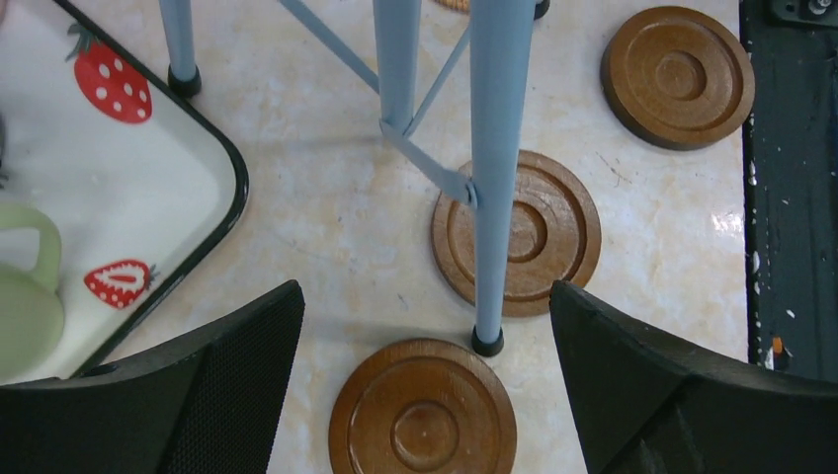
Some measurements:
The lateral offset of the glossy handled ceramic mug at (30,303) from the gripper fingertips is 212 mm to the left.
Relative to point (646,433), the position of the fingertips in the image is higher.
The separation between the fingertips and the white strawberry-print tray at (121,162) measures 243 mm.
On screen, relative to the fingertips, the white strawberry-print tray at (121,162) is higher.
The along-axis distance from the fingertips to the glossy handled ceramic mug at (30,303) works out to 37 mm.
